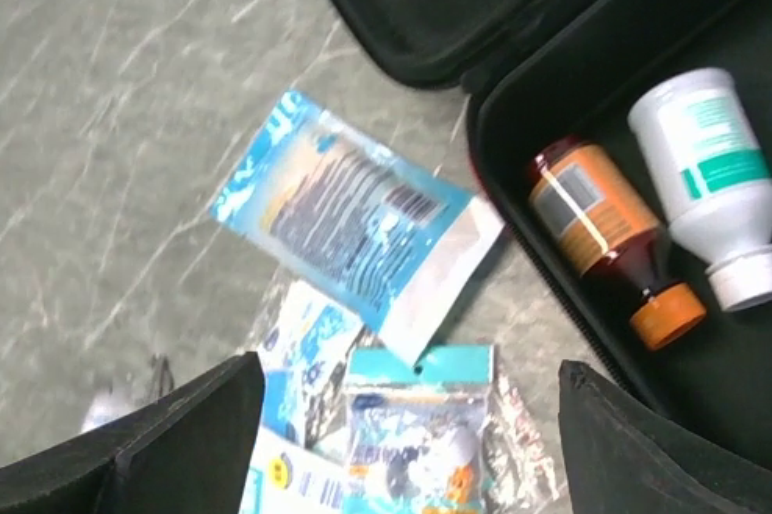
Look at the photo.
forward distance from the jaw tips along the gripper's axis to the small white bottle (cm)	12
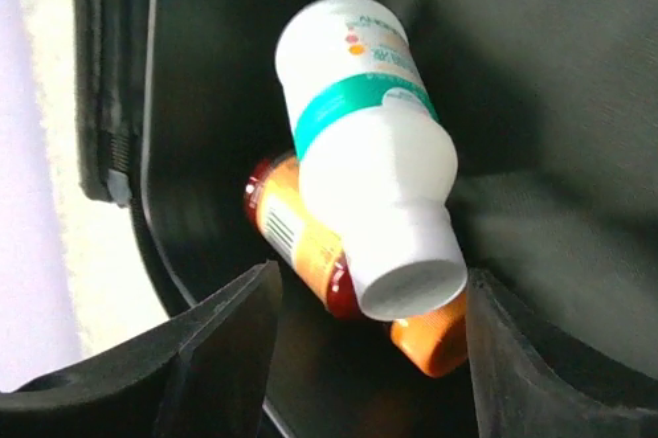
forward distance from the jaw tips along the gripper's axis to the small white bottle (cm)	2
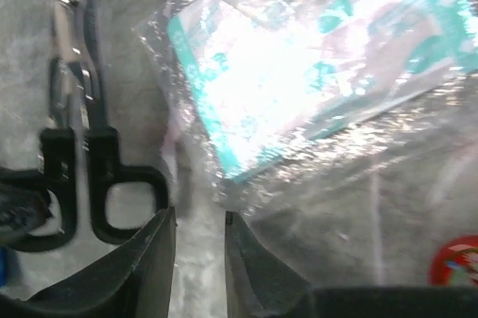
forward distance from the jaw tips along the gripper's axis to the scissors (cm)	3
